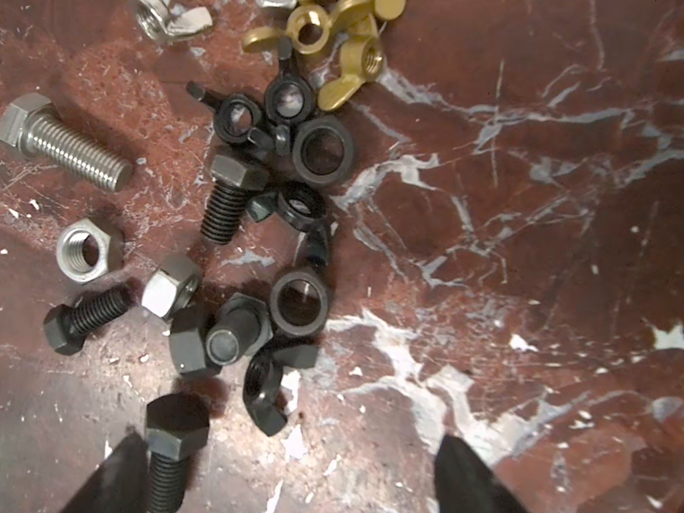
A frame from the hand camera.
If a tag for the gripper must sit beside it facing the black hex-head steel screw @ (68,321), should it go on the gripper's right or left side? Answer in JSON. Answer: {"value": "left"}
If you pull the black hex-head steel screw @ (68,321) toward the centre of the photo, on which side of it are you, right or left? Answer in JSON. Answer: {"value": "right"}
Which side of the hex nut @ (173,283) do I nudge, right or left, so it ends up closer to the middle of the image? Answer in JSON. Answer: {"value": "left"}
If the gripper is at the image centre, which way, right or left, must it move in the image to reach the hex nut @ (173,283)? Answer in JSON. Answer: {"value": "left"}
